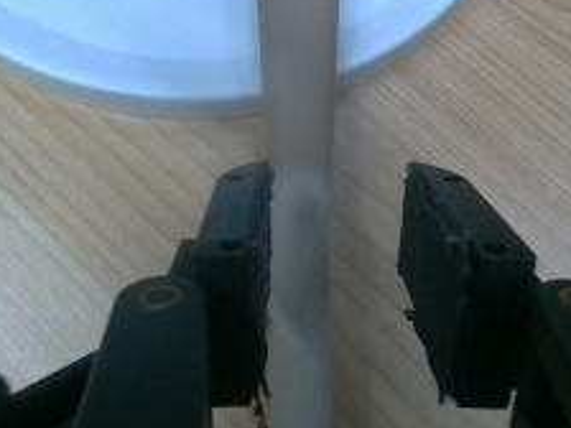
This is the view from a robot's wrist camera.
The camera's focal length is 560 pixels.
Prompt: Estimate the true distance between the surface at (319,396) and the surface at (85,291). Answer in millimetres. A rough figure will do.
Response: Approximately 65 mm

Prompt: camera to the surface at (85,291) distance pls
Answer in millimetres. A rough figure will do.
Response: Approximately 143 mm

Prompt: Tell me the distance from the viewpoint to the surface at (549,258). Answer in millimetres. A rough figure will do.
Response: Approximately 158 mm

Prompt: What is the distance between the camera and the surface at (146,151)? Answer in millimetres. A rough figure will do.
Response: Approximately 153 mm

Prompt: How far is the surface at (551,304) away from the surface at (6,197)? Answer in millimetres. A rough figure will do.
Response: Approximately 133 mm

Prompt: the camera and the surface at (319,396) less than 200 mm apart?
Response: Yes

